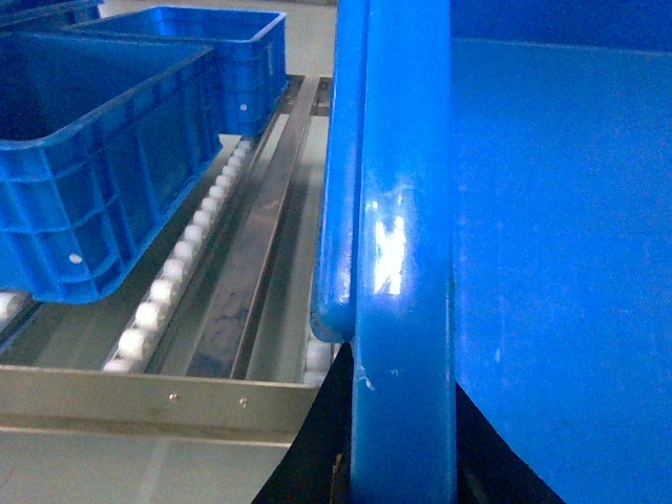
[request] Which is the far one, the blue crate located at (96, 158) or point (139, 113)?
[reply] point (139, 113)
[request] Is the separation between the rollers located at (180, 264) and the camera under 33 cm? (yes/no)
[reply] no
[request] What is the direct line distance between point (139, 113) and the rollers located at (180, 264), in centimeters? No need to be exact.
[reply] 17
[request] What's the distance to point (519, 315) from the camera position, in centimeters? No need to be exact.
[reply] 23
